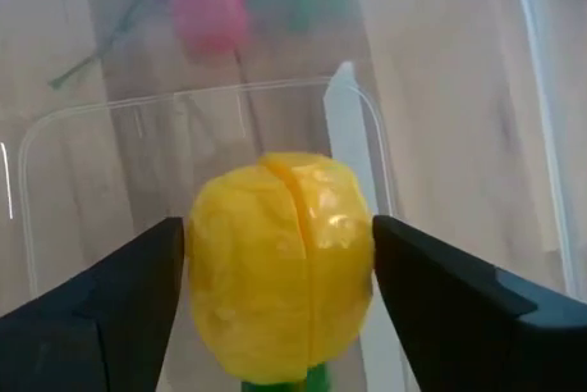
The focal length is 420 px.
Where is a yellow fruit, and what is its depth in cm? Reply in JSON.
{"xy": [280, 267], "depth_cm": 9.5}
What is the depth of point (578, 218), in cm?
13.6
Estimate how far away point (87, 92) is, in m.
0.14
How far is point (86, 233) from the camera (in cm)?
13.7
